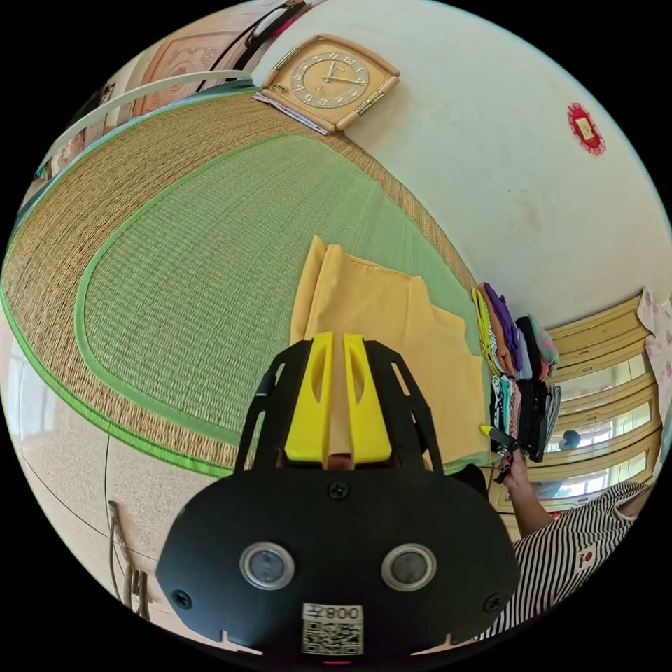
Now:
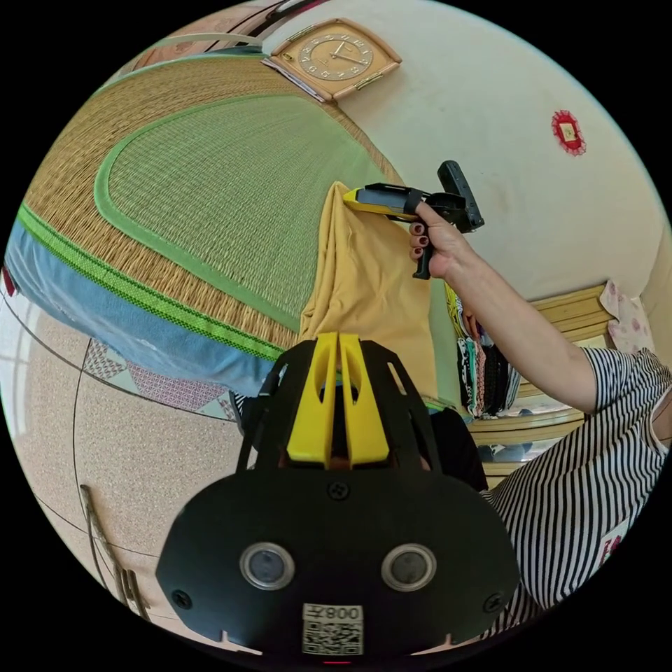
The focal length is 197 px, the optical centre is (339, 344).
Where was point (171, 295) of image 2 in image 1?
[162, 443]
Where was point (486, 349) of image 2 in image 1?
[523, 384]
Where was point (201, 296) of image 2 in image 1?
[185, 440]
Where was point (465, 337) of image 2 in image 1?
[500, 374]
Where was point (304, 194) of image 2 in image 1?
[290, 281]
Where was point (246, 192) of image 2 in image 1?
[216, 309]
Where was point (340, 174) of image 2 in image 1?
[343, 230]
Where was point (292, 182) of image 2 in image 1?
[276, 268]
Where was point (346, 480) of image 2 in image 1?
on the gripper
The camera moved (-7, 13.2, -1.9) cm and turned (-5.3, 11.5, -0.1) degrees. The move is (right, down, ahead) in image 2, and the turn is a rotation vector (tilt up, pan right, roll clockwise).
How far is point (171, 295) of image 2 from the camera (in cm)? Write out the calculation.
In image 1: (162, 443)
Lens distortion: too large to triangulate
Depth by eye ≈ 12.7 cm
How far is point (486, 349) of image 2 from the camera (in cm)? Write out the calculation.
In image 1: (523, 384)
Lens distortion: too large to triangulate
Depth by eye ≈ 121.4 cm
